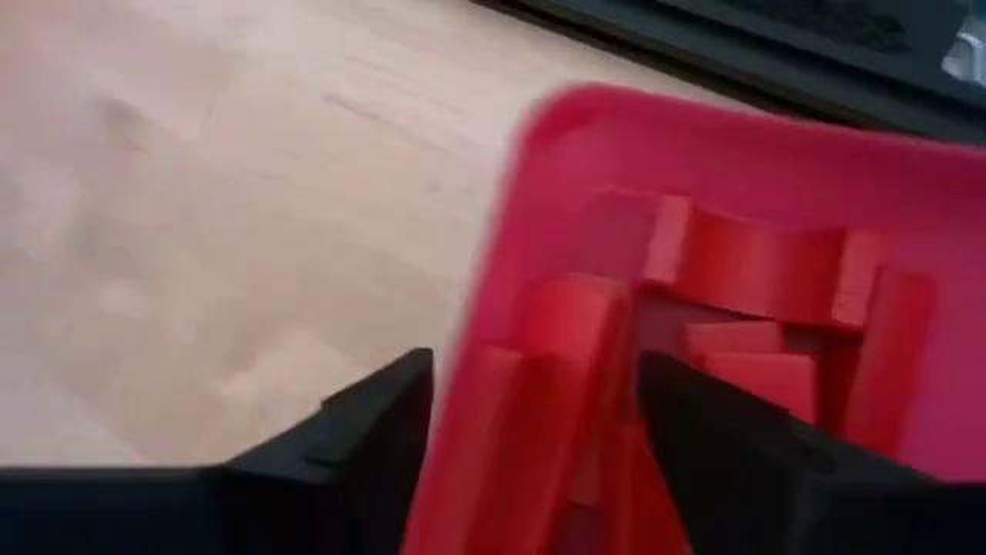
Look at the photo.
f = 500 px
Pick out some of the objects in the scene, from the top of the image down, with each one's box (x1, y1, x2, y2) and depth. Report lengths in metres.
- black plastic device: [476, 0, 986, 143], 0.154 m
- red plastic bin: [447, 85, 986, 479], 0.153 m
- red arch block: [644, 196, 883, 330], 0.155 m
- red block: [841, 268, 935, 458], 0.135 m
- red block: [519, 274, 636, 506], 0.154 m
- red block: [684, 321, 784, 367], 0.147 m
- red block: [706, 353, 817, 424], 0.138 m
- red block: [602, 421, 689, 555], 0.149 m

